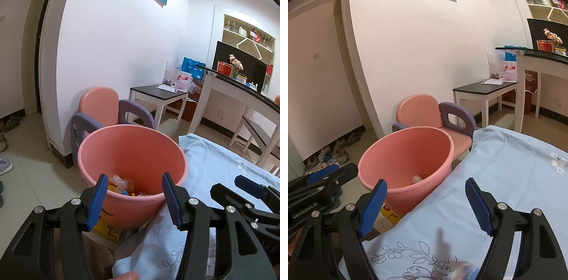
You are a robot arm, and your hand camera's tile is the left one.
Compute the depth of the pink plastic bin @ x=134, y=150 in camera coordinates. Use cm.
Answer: 36.9 cm
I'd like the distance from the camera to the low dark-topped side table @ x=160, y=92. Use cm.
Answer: 109.3 cm
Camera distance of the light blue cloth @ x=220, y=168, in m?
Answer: 0.319 m
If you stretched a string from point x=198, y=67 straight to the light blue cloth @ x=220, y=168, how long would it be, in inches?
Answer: 20.3 in
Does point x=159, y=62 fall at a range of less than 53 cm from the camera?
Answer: no
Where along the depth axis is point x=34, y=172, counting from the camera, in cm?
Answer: 66.8 cm
